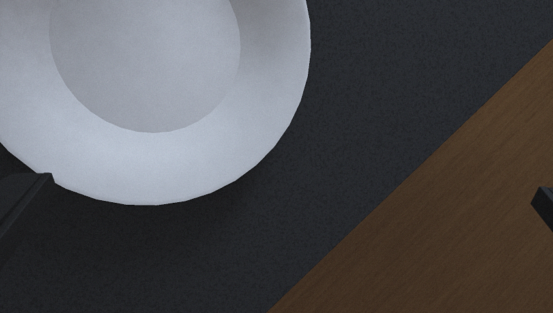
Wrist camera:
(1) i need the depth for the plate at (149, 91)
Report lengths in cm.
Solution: 26.4 centimetres.
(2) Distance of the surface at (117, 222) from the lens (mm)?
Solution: 275 millimetres.
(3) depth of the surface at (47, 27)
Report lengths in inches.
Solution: 9.4 inches.
